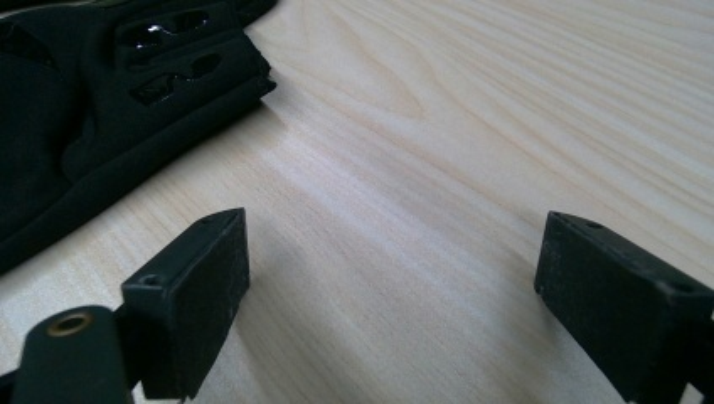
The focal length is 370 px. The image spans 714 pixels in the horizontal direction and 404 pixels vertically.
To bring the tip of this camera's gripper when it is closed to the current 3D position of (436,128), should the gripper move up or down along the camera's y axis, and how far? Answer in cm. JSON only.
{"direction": "up", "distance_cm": 3.2}

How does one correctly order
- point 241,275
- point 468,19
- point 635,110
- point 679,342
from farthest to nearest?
1. point 468,19
2. point 635,110
3. point 241,275
4. point 679,342

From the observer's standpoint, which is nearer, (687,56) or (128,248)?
(128,248)

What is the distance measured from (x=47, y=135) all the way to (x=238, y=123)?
0.185 feet

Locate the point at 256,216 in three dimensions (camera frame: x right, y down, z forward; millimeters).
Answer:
(-31, 5, 113)

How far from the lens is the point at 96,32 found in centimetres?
13.3

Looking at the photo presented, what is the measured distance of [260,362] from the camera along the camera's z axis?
0.09 m

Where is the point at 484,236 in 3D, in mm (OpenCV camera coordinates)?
(38, 10, 109)

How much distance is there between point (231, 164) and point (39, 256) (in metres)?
0.06

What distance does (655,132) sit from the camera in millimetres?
128

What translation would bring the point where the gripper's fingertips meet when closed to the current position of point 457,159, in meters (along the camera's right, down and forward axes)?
(0.025, -0.021, 0.011)

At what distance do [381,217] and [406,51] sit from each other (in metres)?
0.08

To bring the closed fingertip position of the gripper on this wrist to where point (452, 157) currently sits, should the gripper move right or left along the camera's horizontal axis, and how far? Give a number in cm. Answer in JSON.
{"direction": "right", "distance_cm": 2.3}

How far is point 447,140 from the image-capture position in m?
0.13

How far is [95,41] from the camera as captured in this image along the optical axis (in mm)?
130

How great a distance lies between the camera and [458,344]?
94mm

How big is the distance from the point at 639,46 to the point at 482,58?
66mm

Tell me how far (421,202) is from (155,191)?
85 millimetres

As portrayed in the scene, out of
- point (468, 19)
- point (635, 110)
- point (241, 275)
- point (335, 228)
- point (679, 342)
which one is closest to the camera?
point (679, 342)

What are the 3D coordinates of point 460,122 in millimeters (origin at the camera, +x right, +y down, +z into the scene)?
(37, -29, 131)

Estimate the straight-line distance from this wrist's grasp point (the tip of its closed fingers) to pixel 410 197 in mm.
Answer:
12

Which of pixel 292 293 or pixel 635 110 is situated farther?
pixel 635 110

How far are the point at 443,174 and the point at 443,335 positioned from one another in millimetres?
51

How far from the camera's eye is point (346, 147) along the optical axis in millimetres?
126

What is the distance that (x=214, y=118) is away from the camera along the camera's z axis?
123 millimetres

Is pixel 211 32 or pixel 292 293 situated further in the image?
pixel 211 32

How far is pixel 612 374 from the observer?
6.5 centimetres
